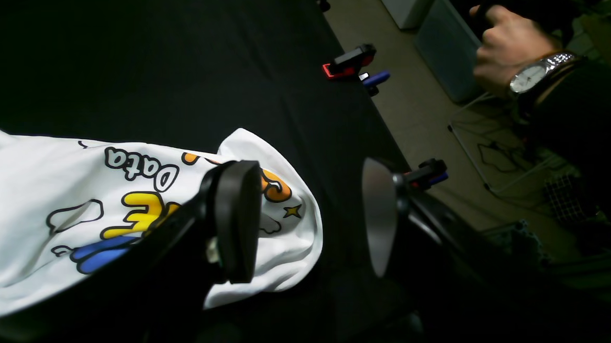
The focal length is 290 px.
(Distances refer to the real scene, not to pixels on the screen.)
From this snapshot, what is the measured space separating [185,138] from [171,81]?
0.10 metres

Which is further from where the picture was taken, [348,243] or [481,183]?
[481,183]

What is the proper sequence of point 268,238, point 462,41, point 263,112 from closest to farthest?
point 268,238
point 263,112
point 462,41

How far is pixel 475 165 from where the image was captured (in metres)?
1.82

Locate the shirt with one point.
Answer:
[131, 207]

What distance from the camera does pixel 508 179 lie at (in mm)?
1848

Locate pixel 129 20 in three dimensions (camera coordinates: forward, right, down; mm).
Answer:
(458, -278, -239)

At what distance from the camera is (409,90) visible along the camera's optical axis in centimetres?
193.3

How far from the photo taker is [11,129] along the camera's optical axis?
34.1 centimetres

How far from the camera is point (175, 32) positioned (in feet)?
1.55

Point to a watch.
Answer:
(530,78)

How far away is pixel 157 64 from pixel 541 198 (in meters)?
2.31

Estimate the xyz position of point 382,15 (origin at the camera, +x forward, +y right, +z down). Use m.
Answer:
(2.205, 0.590, -1.194)

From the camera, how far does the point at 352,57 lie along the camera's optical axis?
1.672ft

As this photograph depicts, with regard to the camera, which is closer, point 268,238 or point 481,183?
point 268,238

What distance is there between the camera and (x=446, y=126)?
1.89m

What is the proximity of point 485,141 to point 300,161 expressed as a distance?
6.429 ft

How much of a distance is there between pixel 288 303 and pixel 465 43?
1.94 metres

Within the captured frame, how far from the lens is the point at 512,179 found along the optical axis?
6.108 feet
